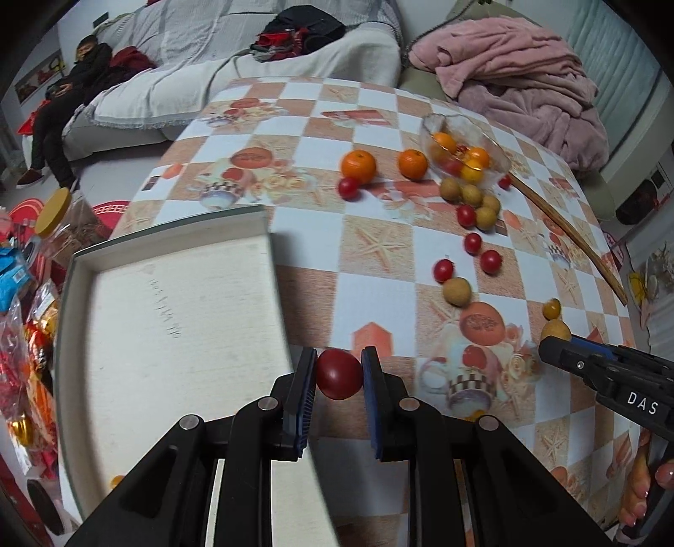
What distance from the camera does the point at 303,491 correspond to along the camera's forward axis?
0.13 metres

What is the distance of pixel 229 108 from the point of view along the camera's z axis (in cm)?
32.2

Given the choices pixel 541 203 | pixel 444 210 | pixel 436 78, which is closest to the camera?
pixel 444 210

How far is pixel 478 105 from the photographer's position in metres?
0.50

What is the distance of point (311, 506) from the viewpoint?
0.421 feet

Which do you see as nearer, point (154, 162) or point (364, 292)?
point (364, 292)

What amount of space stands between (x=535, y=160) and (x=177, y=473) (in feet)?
2.01

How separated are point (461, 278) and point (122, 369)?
292 millimetres

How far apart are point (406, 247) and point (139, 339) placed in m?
0.24

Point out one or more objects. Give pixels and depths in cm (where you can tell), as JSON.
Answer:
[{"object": "tray", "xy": [169, 320], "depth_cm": 17.1}, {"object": "cherry tomato", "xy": [339, 375], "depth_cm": 10.2}, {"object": "glass bowl", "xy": [464, 145]}]

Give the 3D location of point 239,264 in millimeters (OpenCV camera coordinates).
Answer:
(-82, -19, 201)

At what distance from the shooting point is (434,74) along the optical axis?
1.981 ft

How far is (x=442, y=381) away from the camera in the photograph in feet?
0.59

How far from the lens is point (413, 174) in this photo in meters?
0.26

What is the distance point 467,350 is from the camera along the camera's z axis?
192mm

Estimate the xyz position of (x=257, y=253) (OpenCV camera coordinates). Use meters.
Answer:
(-0.069, -0.028, 0.208)

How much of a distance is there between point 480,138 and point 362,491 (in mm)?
426

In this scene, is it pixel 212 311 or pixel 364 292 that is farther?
pixel 364 292
